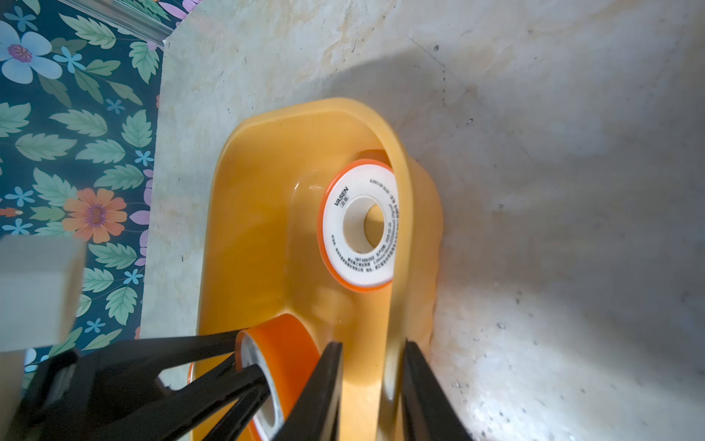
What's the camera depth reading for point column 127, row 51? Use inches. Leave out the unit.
20

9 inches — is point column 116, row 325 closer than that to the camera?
Nope.

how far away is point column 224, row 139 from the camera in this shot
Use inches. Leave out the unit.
12

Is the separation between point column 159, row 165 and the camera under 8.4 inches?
Nope.

